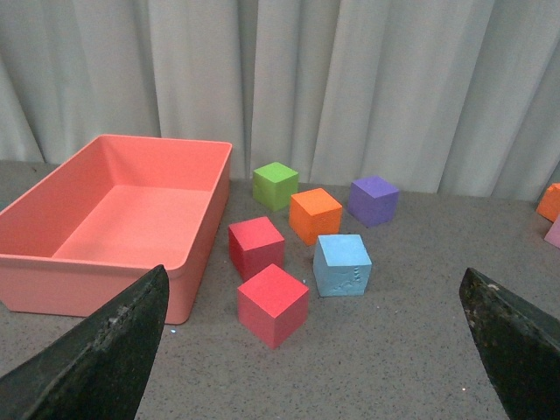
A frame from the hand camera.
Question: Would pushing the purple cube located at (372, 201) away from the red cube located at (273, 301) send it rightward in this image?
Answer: yes

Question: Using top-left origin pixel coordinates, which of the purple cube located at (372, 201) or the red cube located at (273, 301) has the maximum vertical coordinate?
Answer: the red cube

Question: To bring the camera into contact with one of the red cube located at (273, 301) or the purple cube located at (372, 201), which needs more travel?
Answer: the purple cube

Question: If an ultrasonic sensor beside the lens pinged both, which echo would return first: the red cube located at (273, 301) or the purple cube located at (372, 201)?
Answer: the red cube

